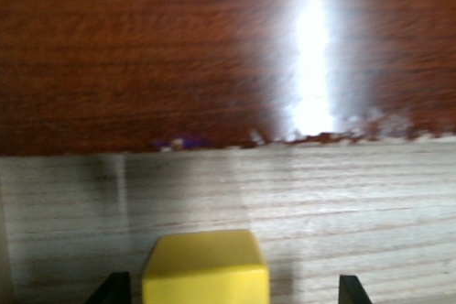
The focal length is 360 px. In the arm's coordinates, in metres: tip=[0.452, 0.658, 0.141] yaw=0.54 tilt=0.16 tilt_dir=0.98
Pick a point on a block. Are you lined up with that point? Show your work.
Block: at (207, 300)
Where the gripper would land: (238, 283)
Error right in the image: about -0.014 m
Error up in the image: about 0.006 m (measured parallel to the ground, though from here the point appears below the landing spot)
Image right, in the arm's axes = (cos(yaw), sin(yaw)) = (cos(0.54), sin(0.54)) = (0.858, 0.514)
Image up, in the arm's axes = (-sin(yaw), cos(yaw)) = (-0.514, 0.858)
Move = error right * image right + error up * image up = -0.014 * (0.858, 0.514) + 0.006 * (-0.514, 0.858) = (-0.015, -0.002) m
New position = tip + move = (0.452, 0.658) + (-0.015, -0.002) = (0.437, 0.656) m
Distance to move = sqrt((-0.015)^2 + (-0.002)^2) = 0.015 m
Lined up (within 0.02 m)? 0.015 < 0.02, so yes
